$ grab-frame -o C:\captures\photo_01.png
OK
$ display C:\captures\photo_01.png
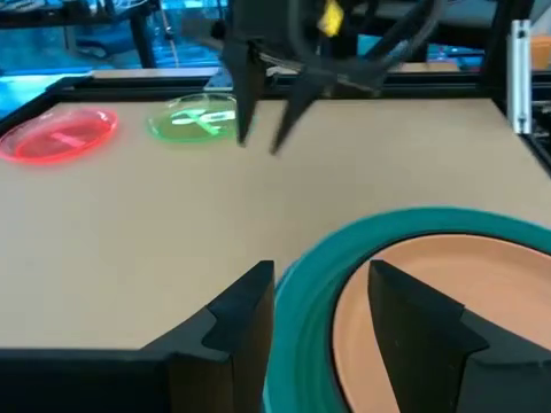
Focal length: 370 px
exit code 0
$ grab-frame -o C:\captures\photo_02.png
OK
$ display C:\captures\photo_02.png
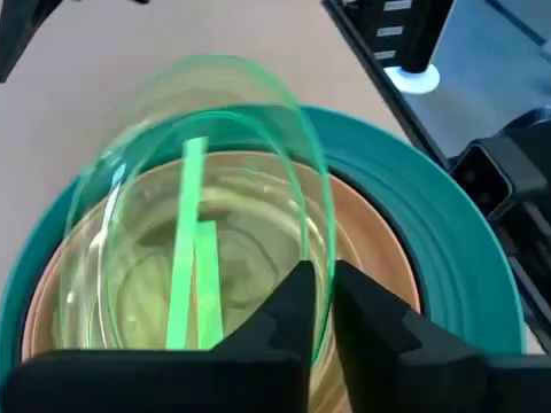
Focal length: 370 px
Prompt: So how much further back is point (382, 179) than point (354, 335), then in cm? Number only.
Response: 16.6

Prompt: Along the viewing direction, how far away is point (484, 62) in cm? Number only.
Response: 183.7

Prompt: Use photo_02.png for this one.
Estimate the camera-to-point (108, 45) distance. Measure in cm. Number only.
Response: 36.8

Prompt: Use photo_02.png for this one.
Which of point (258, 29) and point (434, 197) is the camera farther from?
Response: point (258, 29)

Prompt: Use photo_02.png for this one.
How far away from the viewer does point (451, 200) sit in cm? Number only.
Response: 22.2

